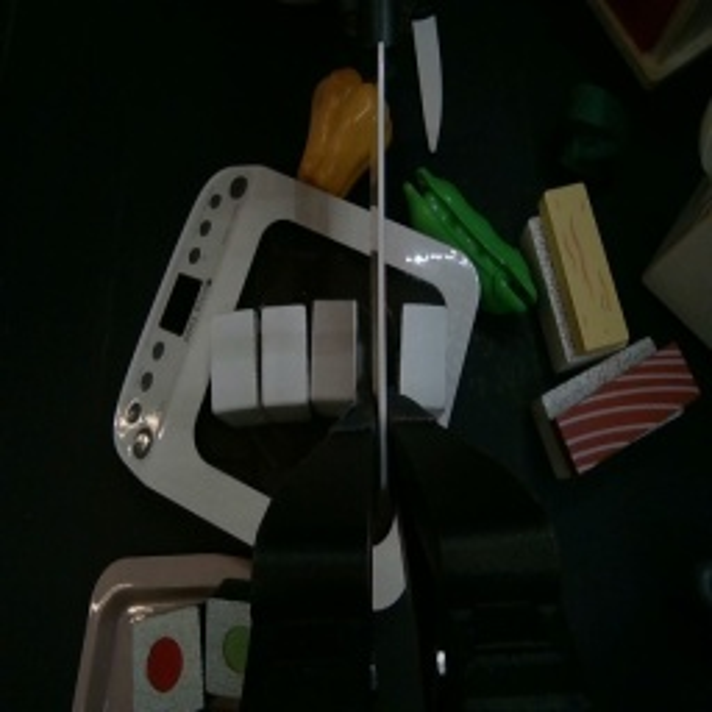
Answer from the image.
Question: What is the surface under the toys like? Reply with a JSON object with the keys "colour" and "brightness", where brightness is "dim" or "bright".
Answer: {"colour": "black", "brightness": "dim"}

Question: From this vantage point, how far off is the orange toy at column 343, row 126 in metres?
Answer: 0.271 m

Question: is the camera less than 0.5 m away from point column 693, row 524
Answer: yep

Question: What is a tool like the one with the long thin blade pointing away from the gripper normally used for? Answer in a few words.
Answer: Cutting or slicing food

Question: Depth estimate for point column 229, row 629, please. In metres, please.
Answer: 0.221 m

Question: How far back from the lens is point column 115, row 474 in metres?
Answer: 0.268 m

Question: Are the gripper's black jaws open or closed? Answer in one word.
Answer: Closed

